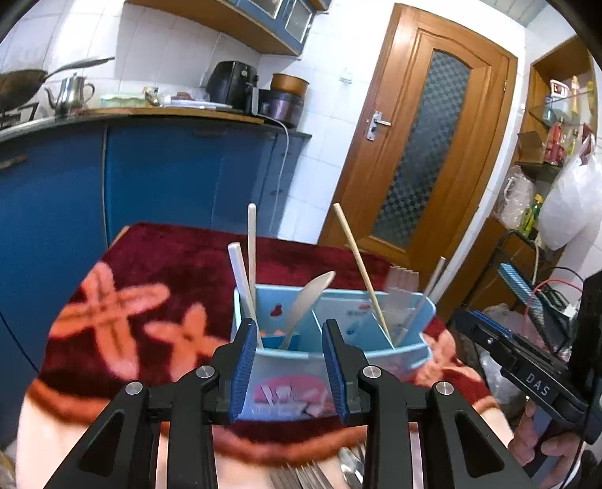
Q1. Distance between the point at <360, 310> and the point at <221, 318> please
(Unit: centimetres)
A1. 15.7

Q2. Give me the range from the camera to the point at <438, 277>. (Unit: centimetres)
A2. 142.5

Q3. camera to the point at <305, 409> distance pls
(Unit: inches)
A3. 6.6

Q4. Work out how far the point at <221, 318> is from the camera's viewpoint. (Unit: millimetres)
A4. 262

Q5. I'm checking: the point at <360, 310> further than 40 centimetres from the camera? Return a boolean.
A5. false

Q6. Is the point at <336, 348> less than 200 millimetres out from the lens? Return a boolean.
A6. true

